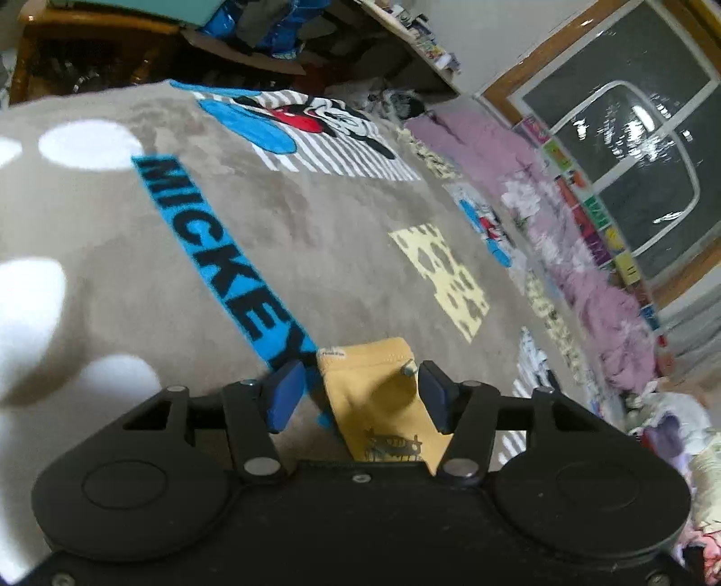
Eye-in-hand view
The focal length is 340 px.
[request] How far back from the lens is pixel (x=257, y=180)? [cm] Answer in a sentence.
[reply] The range from the camera to pixel (x=257, y=180) is 22.5 cm.
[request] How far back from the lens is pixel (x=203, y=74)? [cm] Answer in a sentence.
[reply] The range from the camera to pixel (x=203, y=74) is 67.5 cm.
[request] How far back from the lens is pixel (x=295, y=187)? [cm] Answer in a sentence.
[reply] The range from the camera to pixel (x=295, y=187) is 25.3 cm.
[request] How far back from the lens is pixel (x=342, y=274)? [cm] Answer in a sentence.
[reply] The range from the camera to pixel (x=342, y=274) is 23.0 cm.
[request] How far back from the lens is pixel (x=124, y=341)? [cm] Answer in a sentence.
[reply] The range from the camera to pixel (x=124, y=341) is 10.7 cm.
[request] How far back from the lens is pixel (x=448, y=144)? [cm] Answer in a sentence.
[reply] The range from the camera to pixel (x=448, y=144) is 123.7 cm.
